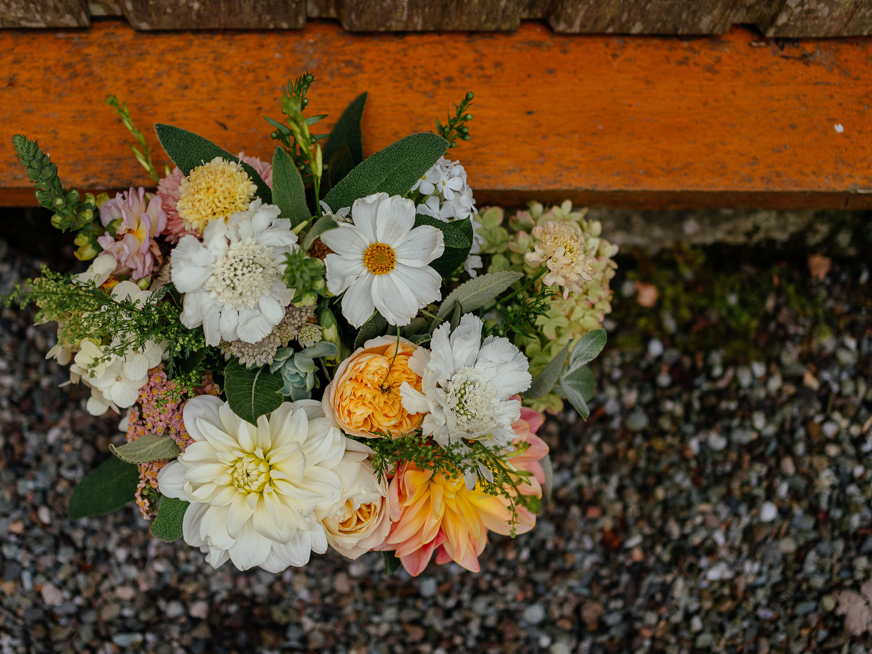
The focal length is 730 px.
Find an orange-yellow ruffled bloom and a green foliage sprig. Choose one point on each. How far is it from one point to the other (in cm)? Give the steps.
Orange-yellow ruffled bloom: at (458, 509), depth ≈ 40.4 cm
Green foliage sprig: at (460, 463), depth ≈ 36.3 cm
Gap across the image ≈ 3.4 cm
Depth gap = 40.4 − 36.3 = 4.1 cm
Total distance = √(gap across the image² + depth gap²) = √(3.4² + 4.1²) = 5.3 cm
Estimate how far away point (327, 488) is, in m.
0.356
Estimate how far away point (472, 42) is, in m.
0.530
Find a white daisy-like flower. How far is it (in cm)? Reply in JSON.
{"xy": [255, 482], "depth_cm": 36.0}
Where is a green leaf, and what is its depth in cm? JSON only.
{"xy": [389, 170], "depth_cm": 38.2}
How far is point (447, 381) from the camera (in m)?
0.354
